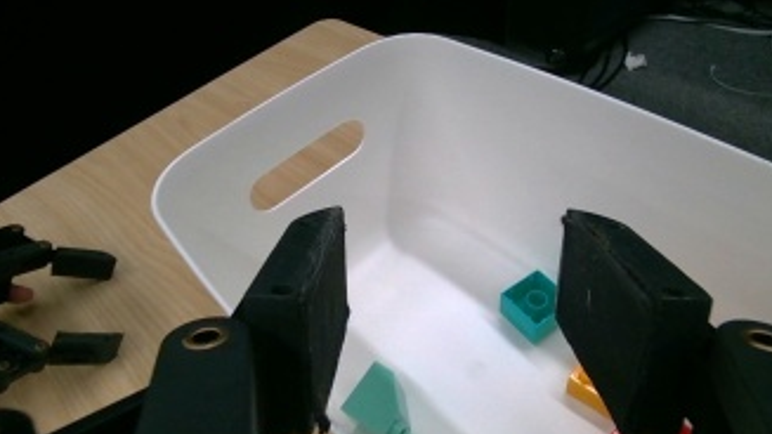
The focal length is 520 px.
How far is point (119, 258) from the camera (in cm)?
41.6
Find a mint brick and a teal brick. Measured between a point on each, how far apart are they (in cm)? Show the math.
Mint brick: pixel (378, 406), depth ≈ 28.7 cm
Teal brick: pixel (527, 305), depth ≈ 30.4 cm
Gap across the image ≈ 10.3 cm
Depth gap = 30.4 − 28.7 = 1.7 cm
Straight-line distance = √(gap across the image² + depth gap²) = √(10.3² + 1.7²) = 10.4 cm
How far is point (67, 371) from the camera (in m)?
0.350
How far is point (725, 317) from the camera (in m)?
0.246
